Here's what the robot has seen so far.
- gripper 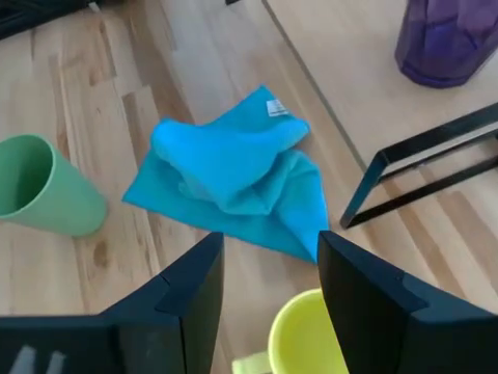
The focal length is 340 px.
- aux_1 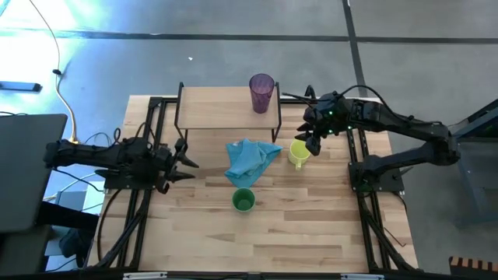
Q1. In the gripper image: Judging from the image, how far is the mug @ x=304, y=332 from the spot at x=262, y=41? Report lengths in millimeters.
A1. 399 millimeters

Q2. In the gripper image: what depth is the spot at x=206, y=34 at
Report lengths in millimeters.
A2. 514 millimeters

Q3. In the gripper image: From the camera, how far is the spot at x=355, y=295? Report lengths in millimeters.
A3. 79 millimeters

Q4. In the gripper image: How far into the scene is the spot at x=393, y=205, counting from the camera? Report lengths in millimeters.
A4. 372 millimeters

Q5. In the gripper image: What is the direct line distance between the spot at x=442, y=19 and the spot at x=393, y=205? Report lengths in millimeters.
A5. 210 millimeters

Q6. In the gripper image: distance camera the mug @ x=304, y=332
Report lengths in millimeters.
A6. 279 millimeters

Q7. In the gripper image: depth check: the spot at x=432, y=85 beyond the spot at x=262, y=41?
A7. No

